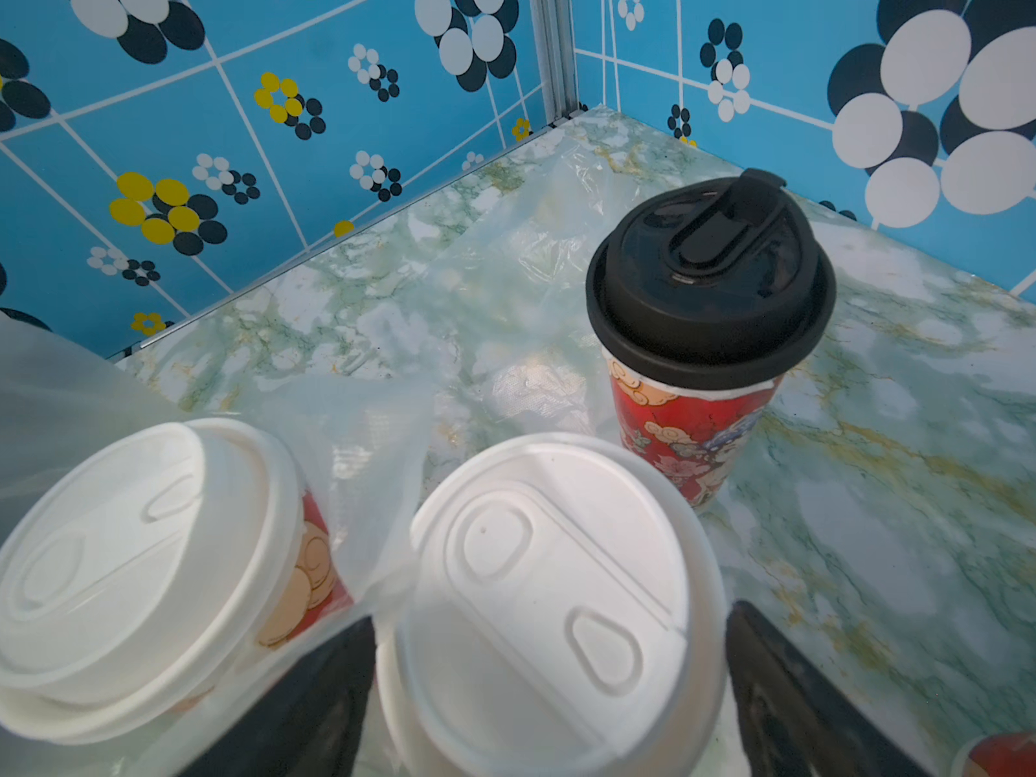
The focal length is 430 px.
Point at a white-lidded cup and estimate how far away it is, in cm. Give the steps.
Position in the image: (550, 665)
Edge pixels: (408, 605), (727, 605)
Size in the image = 727 - 408 = 319 px
Actual size: about 7.4 cm
Depth = focal length * actual size / size in the image = 430 * 7.4 / 319 = 10.0 cm
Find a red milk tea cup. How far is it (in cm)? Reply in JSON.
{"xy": [709, 276], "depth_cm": 15.0}
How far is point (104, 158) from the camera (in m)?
0.411
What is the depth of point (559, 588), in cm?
10.2
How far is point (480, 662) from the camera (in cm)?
9.6
